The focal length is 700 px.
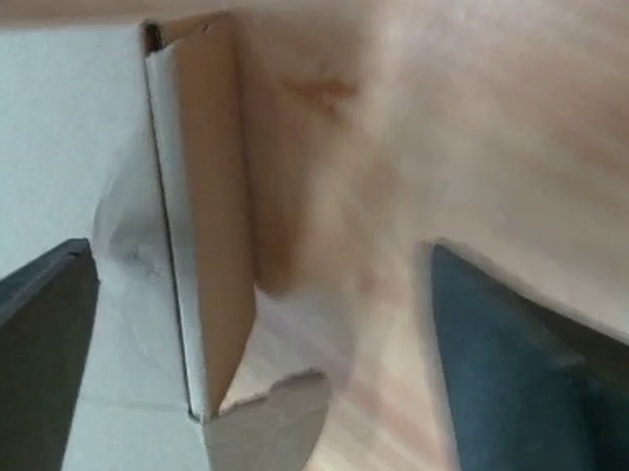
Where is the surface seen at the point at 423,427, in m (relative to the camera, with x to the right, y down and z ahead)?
(0.029, 0.052, 0.200)

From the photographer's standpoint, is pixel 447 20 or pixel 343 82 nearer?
pixel 447 20

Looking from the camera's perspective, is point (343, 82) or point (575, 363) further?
point (343, 82)

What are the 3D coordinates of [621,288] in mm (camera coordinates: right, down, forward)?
(63, 11, 152)

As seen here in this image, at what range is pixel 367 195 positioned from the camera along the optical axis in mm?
178

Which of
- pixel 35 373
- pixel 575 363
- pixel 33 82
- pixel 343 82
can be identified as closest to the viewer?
pixel 575 363

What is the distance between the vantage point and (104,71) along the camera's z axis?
0.143 metres

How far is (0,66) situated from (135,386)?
3.23 inches

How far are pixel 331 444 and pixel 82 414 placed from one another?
80mm

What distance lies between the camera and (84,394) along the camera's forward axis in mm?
175

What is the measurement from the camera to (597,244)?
0.495ft

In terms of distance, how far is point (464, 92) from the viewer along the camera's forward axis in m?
0.153

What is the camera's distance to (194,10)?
18.4cm

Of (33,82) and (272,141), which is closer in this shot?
(33,82)

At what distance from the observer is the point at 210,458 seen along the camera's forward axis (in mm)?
178

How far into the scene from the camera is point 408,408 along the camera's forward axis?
0.654ft

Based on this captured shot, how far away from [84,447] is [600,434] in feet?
0.466

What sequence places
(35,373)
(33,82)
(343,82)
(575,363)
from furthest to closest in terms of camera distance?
(343,82) > (33,82) > (35,373) > (575,363)

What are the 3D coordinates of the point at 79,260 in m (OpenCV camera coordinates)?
(-0.046, 0.005, 0.134)

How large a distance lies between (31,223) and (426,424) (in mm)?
116

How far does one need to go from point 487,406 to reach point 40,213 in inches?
4.14

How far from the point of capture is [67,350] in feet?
0.419
